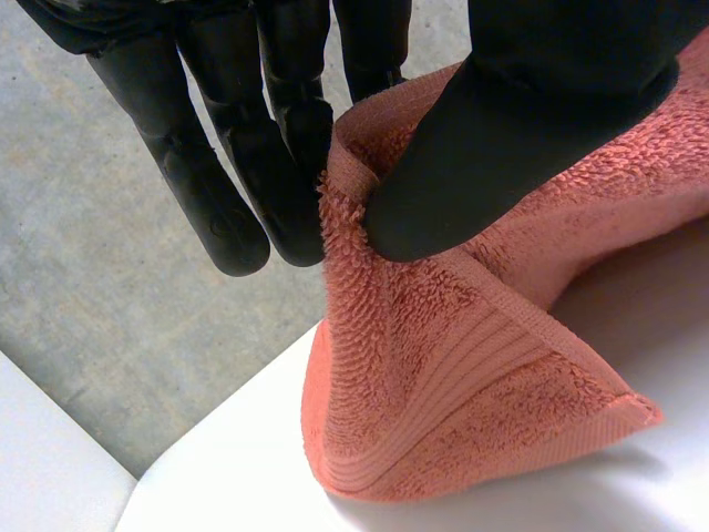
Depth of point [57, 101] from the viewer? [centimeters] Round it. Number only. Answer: 54
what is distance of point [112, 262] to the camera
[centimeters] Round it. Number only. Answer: 57
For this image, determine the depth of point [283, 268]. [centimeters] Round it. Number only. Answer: 62
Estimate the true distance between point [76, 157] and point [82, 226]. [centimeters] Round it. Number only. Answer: 9
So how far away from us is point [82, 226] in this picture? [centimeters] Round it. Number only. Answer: 56
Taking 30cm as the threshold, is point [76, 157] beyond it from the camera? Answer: yep
